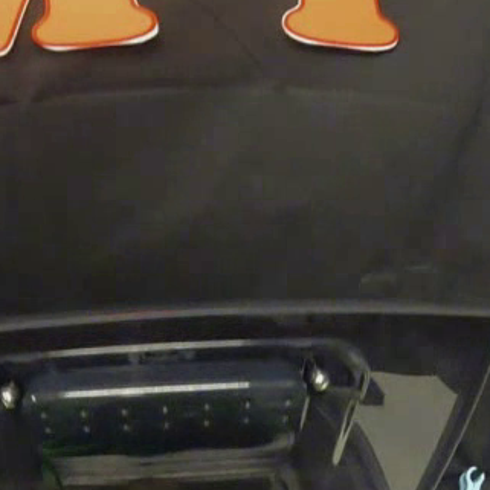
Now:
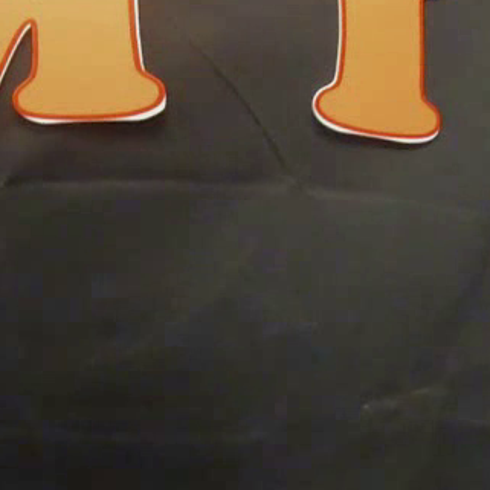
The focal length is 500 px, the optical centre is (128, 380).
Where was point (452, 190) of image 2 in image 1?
[416, 87]
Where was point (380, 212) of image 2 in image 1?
[353, 107]
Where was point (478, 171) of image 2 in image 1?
[438, 72]
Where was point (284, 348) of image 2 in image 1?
[284, 227]
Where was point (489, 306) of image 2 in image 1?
[467, 190]
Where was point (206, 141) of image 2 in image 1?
[196, 56]
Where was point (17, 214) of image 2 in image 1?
[43, 124]
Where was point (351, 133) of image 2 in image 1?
[319, 44]
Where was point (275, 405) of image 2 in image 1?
[282, 280]
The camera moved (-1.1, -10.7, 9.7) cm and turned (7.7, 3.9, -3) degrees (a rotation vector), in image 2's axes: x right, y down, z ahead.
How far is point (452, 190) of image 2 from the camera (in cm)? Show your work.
Same point in image 1: (416, 87)
Lens distortion: too large to triangulate
Depth by eye ~ 47.3 cm
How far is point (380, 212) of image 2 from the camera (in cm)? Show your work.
Same point in image 1: (353, 107)
Lens distortion: too large to triangulate
Depth by eye ~ 50.6 cm
